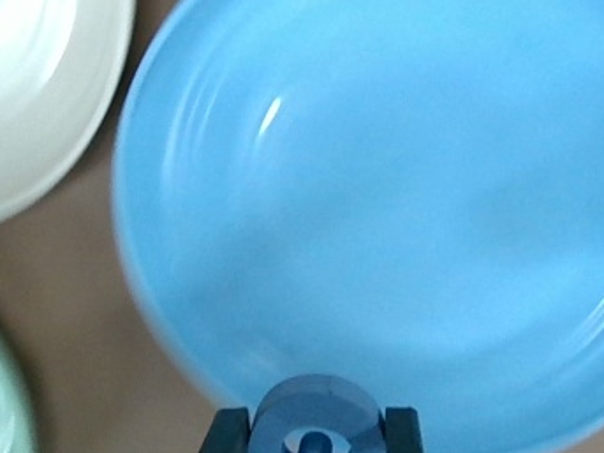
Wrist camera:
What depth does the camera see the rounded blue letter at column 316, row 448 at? 155 millimeters or so.
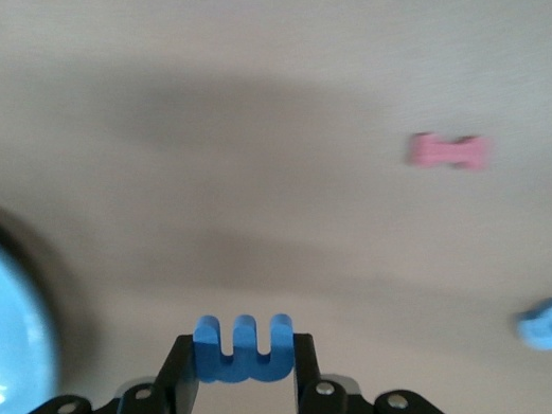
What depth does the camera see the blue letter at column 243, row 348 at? 147 millimeters or so.
